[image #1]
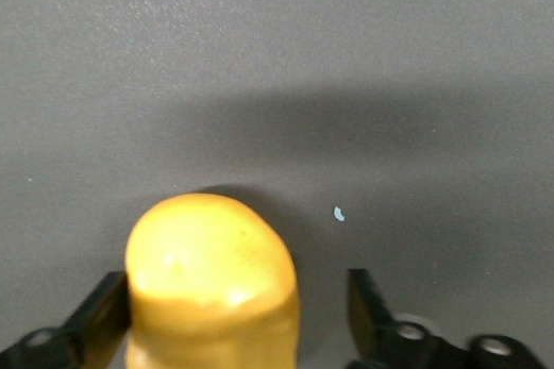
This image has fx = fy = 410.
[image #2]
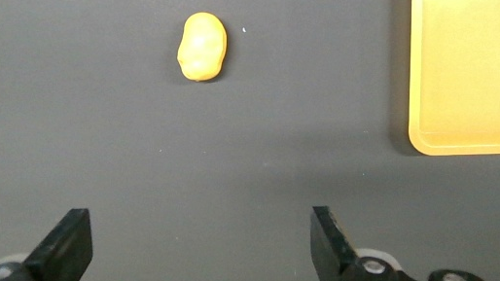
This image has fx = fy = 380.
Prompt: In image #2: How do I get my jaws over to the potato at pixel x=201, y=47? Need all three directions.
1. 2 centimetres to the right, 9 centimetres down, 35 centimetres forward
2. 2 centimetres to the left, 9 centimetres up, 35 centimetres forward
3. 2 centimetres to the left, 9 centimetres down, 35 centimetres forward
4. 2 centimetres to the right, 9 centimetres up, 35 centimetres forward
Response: 2. 2 centimetres to the left, 9 centimetres up, 35 centimetres forward

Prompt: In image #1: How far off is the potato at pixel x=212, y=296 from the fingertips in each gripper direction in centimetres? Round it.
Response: 1 centimetre to the left, 2 centimetres up, 3 centimetres back.

